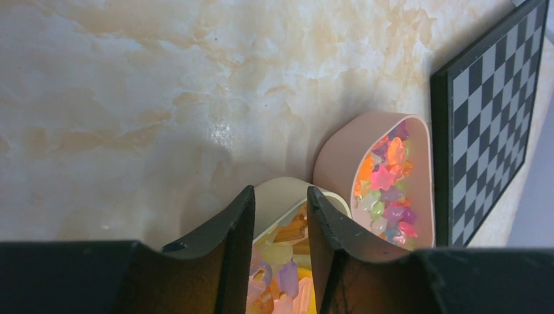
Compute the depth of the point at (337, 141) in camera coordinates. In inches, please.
8.0 in
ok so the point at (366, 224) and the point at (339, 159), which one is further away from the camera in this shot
the point at (366, 224)
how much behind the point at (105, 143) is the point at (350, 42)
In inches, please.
3.2 in
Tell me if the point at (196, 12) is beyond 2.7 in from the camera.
yes
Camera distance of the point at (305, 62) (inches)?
7.4 in
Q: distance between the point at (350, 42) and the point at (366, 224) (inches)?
6.5 in
